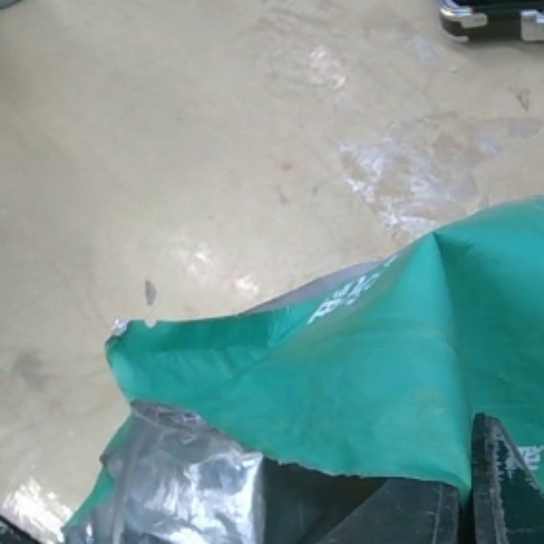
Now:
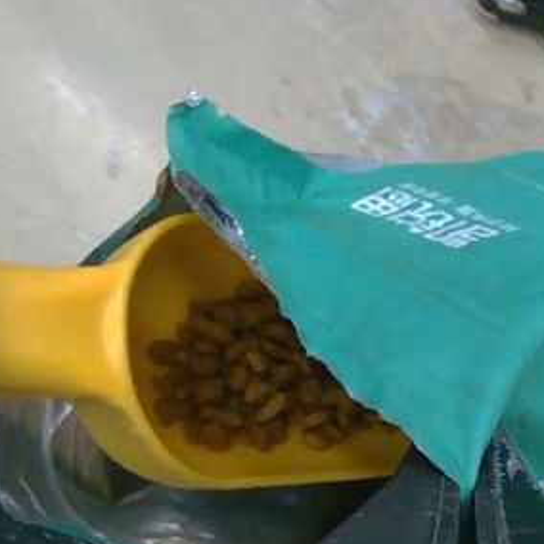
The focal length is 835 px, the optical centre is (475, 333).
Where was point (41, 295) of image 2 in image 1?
moved
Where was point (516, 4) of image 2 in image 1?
[477, 18]
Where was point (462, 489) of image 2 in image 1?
on the gripper
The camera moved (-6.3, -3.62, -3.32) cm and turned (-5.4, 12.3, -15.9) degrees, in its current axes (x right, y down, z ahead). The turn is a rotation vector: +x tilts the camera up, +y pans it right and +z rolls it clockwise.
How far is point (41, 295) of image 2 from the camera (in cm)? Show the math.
Match in image 1: it moved, so can't triangulate
Depth by eye ≈ 13.9 cm
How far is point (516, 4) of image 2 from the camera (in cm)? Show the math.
Match in image 1: (477, 18)
Lens distortion: small
Corrected for the turn = (477, 18) rotated by (5.4, -12.3, 15.9) degrees = (397, -91)
Parallax in x = 397 − 516 = -119 px
Pixels from centre = 397 − 475 = -78 px
Depth = (focal length × move right − pixels from centre × move ahead) ÷ parallax = (835 × (-6.3) − (-78) × (-3.32)) ÷ (-119) = (-5260.5 − 258.96) ÷ (-119) = -5519.46 ÷ (-119) = 46.4 cm
